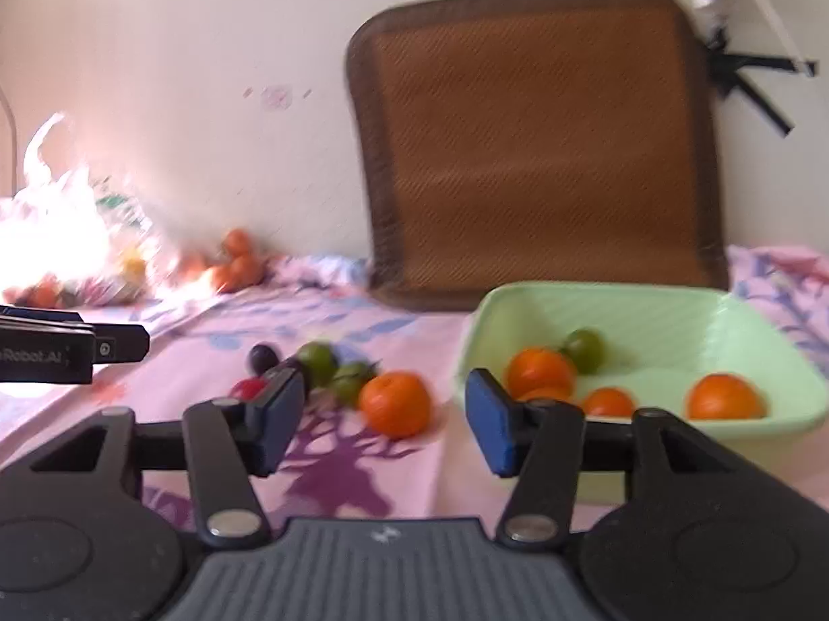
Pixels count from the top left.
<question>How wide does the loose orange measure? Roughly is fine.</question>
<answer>4 centimeters.</answer>
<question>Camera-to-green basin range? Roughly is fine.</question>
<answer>22 centimeters.</answer>
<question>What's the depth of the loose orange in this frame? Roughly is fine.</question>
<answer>24 centimeters.</answer>
